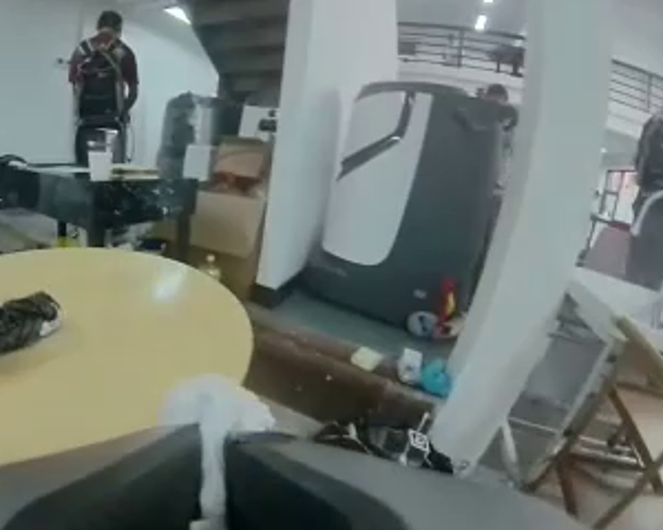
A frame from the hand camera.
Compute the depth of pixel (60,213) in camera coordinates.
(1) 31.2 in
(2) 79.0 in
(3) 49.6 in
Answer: 1
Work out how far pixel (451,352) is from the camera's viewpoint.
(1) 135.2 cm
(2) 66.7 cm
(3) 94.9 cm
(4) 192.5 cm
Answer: 1
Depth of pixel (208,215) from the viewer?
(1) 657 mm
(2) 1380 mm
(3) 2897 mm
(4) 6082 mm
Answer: 2
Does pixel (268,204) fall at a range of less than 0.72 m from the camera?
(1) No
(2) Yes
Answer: 1
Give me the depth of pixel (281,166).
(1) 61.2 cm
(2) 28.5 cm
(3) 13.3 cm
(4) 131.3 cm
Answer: 4
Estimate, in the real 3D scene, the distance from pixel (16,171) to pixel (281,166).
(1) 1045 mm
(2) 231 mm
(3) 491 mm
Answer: 1
